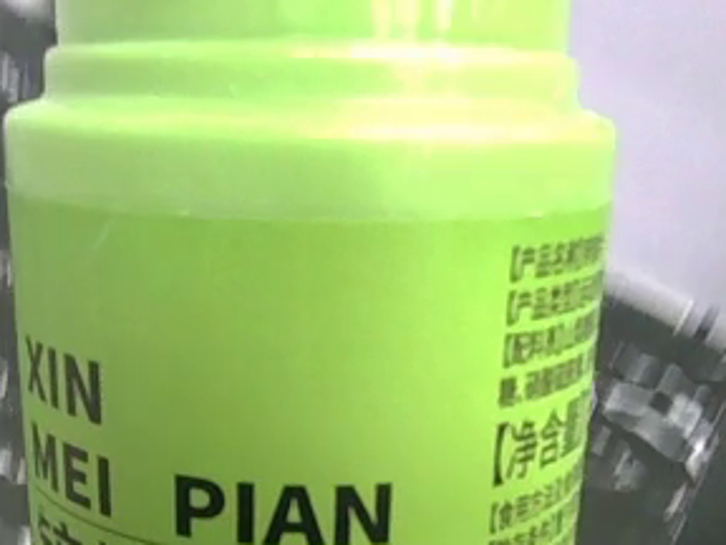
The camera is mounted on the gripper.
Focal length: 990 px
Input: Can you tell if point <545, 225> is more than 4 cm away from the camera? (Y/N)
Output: Y.
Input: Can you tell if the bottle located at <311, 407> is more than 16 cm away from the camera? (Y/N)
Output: N.
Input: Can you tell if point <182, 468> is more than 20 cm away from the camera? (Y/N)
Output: N.
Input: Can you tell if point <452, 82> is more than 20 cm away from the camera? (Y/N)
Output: N.
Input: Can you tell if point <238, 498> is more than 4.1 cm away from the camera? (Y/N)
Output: Y.
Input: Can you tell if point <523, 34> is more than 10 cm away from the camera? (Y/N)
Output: N.
